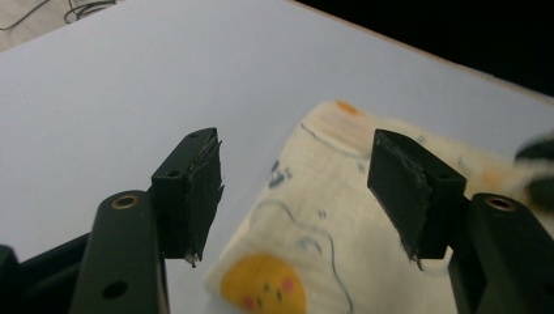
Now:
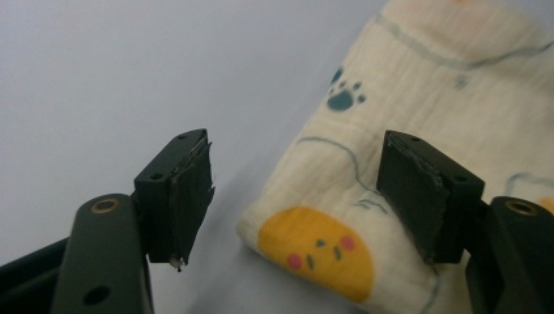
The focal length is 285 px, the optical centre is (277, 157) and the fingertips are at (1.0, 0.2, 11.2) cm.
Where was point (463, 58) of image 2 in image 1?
[359, 152]
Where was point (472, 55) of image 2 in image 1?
[364, 150]
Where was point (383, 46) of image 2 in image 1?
[305, 143]
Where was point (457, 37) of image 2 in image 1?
[353, 138]
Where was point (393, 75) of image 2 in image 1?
[313, 161]
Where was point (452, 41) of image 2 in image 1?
[350, 141]
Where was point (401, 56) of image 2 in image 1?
[318, 149]
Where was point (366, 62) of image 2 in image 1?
[294, 153]
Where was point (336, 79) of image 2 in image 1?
[274, 169]
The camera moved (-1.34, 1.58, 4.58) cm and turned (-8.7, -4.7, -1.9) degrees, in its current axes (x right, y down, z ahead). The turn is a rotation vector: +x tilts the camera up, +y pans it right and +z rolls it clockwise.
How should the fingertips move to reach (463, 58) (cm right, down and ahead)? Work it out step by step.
Match in image 1: (359, 152)
Lens distortion: small
Without the rotation = (359, 152) rotated by (8.7, 4.7, 1.9) degrees = (387, 111)
Shift in x = 387 − 463 = -76 px
Pixels from centre = 387 − 277 = 110 px
Depth = (focal length × move right − pixels from centre × move ahead) ÷ shift = (285 × (-1.34) − 110 × 4.58) ÷ (-76) = (-381.9 − 503.8) ÷ (-76) = -885.7 ÷ (-76) = 11.7 cm
Right of the camera = (x − centre x) × depth ÷ focal length = (463 − 277) × 11.7 ÷ 285 = 7.6 cm
Down from the camera = (y − centre y) × depth ÷ focal length = (58 − 157) × 11.7 ÷ 285 = -4.1 cm
Offset = (right, down, depth) − fingertips = (7.6, -4.1, 11.7) − (1.0, 0.2, 11.2) = (6.6, -4.3, 0.5) cm
Between the fingers? no
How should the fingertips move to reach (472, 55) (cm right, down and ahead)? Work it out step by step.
Match in image 1: (364, 150)
Lens distortion: small
Without the rotation = (364, 150) rotated by (8.7, 4.7, 1.9) degrees = (393, 109)
Shift in x = 393 − 472 = -79 px
Pixels from centre = 393 − 277 = 116 px
Depth = (focal length × move right − pixels from centre × move ahead) ÷ shift = (285 × (-1.34) − 116 × 4.58) ÷ (-79) = (-381.9 − 531.28) ÷ (-79) = -913.18 ÷ (-79) = 11.6 cm
Right of the camera ≈ 8.1 cm
Down from the camera ≈ -4.2 cm
Offset = (right, down, depth) − fingertips = (8.1, -4.2, 11.6) − (1.0, 0.2, 11.2) = (7.1, -4.4, 0.4) cm
Between the fingers? no
